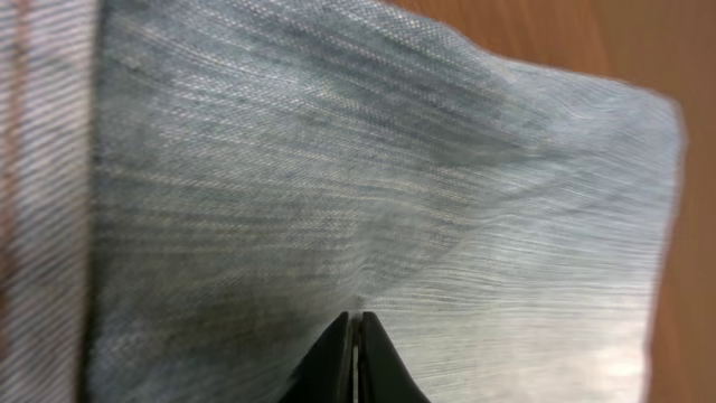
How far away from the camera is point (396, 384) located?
6.0 centimetres

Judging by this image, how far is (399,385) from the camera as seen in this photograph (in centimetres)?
6.0

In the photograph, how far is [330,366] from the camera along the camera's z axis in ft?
0.216

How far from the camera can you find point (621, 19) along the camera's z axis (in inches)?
9.59

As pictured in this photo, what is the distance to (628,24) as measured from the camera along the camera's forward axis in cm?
24.5

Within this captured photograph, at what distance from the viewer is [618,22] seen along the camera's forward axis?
24.2cm

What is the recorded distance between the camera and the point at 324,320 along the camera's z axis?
11.9 centimetres
